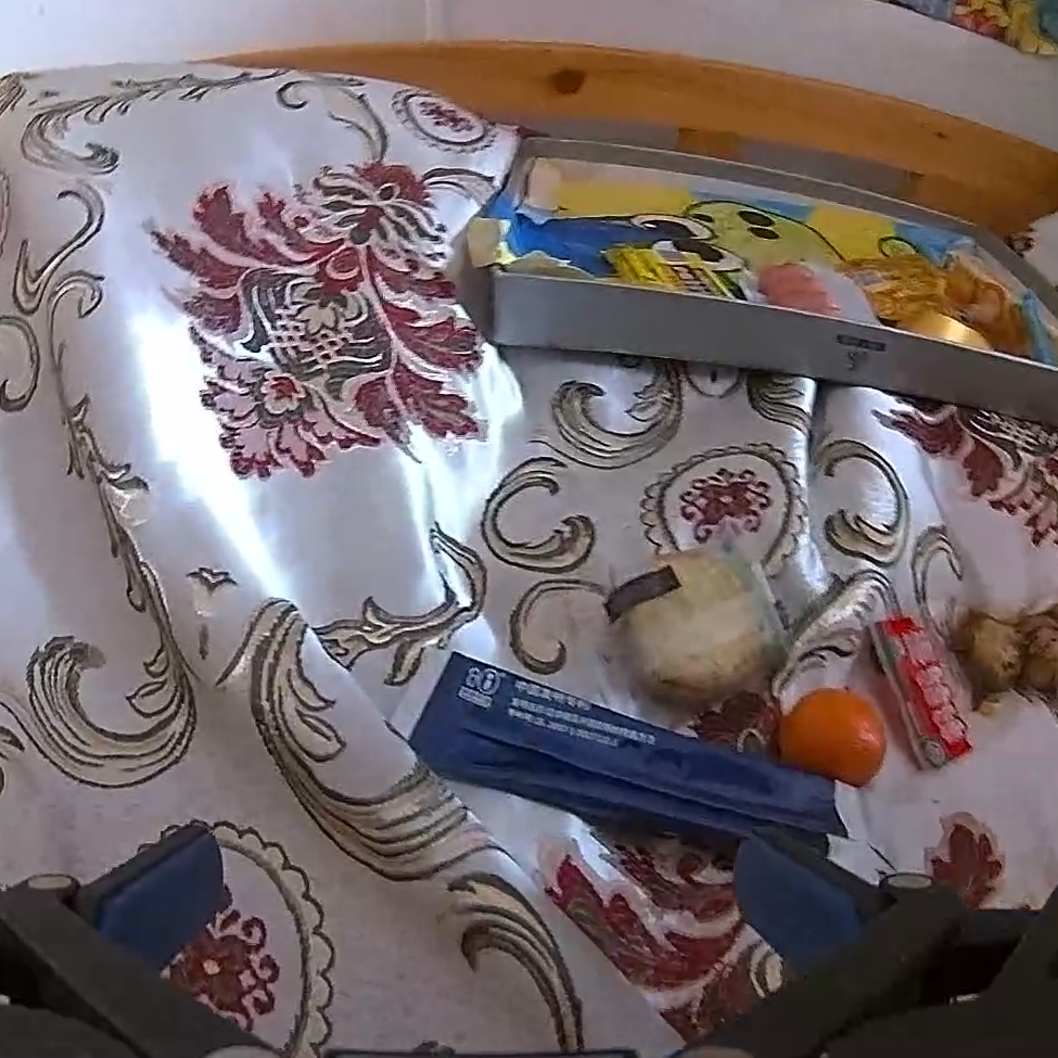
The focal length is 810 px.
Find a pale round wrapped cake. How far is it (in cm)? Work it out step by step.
Position in the image: (696, 624)
Opposite edges: (676, 551), (722, 704)
Apparent span = sqrt((722 - 676)^2 + (704 - 551)^2) = 160 px
Actual span: about 5.3 cm
Depth = focal length * actual span / apparent span = 810 * 5.3 / 160 = 26.8 cm
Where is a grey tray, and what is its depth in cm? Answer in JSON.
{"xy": [799, 335], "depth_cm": 31.6}
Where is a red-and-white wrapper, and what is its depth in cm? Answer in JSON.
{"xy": [919, 688], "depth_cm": 26.8}
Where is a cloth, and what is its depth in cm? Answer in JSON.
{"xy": [147, 492], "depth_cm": 21.8}
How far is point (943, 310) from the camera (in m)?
0.338
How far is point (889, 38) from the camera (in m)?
0.440
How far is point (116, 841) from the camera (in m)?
0.192
